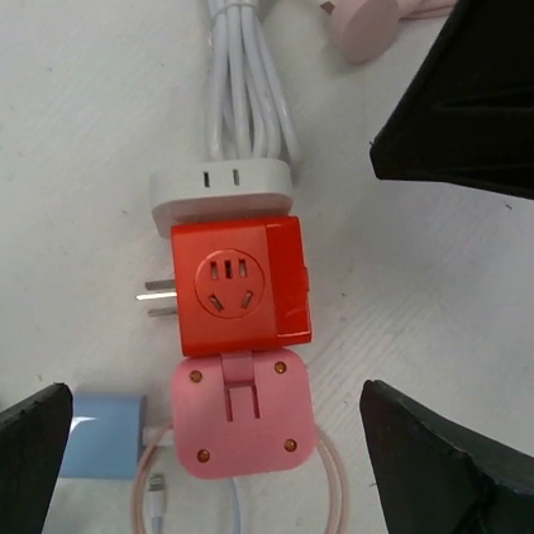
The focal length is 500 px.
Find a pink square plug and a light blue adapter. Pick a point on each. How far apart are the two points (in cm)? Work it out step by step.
Pink square plug: at (242, 413), depth ≈ 22.5 cm
Light blue adapter: at (104, 434), depth ≈ 24.1 cm
Offset in the image plane ≈ 6.9 cm
Depth offset = 24.1 - 22.5 = 1.6 cm
Straight-line distance = sqrt(offset in the image plane^2 + depth offset^2) = sqrt(6.9^2 + 1.6^2) = 7.1 cm
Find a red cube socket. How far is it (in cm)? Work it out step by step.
Pixel: (239, 285)
Opposite edges: (235, 220), (248, 351)
Apparent size = sqrt((248 - 235)^2 + (351 - 220)^2) = 132 px
Real size ≈ 5.8 cm
Distance = focal length * real size / apparent size = 500 * 5.8 / 132 = 22.0 cm
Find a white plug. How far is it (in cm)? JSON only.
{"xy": [219, 192], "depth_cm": 20.7}
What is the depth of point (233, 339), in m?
0.216
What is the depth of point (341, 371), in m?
0.278
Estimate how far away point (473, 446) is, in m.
0.093
